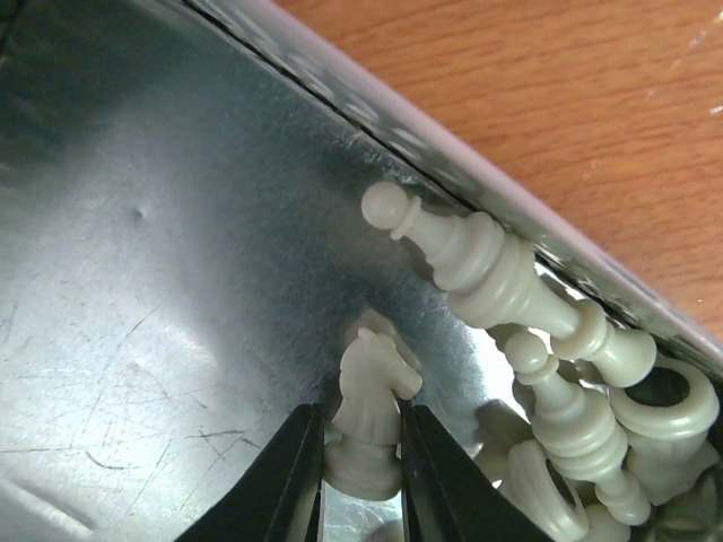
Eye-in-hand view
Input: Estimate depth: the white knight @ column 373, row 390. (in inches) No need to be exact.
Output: 4 inches
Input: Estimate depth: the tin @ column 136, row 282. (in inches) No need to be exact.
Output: 4 inches
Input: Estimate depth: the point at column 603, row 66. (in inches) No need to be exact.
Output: 3 inches
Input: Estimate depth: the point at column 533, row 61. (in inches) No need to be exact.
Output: 4 inches
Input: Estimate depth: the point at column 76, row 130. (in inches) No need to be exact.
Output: 4 inches
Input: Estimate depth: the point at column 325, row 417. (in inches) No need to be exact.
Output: 4 inches
